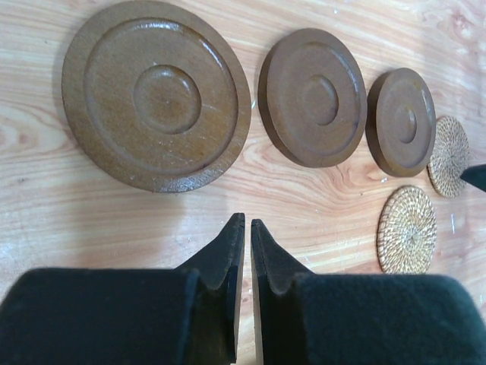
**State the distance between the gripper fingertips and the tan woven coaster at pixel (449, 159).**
~12.9 in

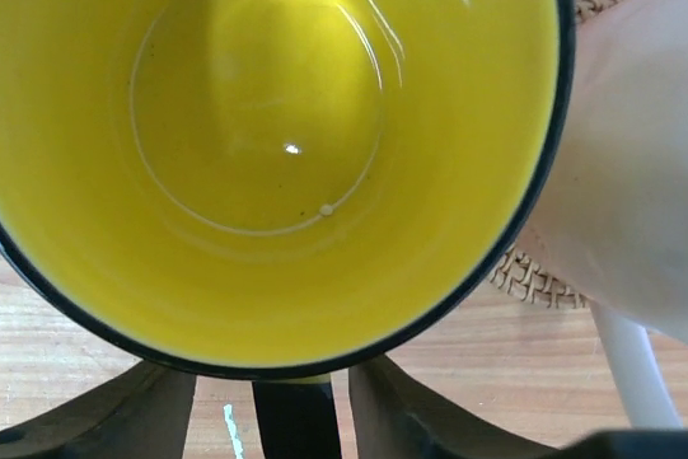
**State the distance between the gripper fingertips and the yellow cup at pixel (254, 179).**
~2.0 in

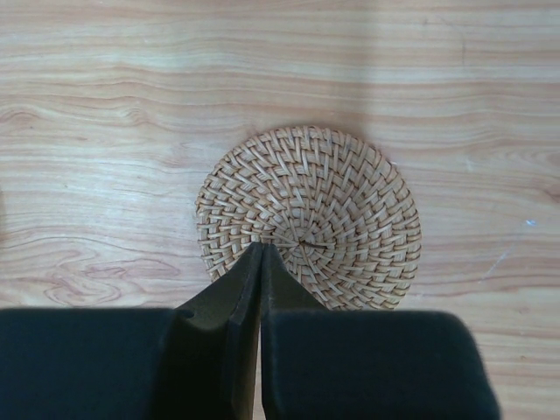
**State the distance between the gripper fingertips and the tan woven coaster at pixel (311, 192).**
~1.4 in

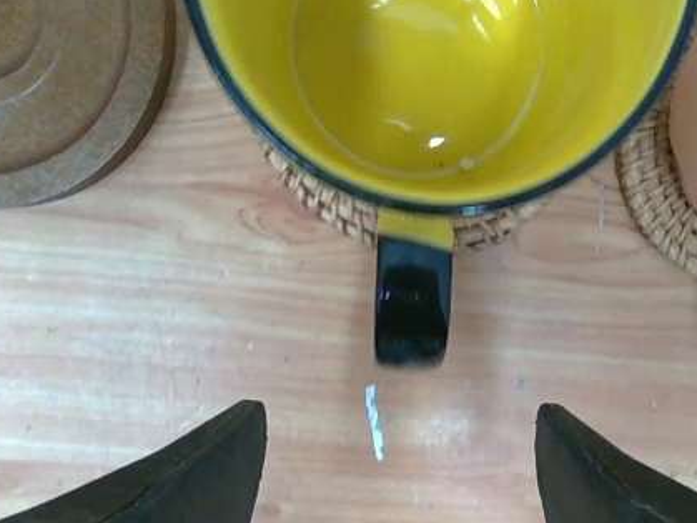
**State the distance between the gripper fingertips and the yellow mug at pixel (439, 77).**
~4.1 in

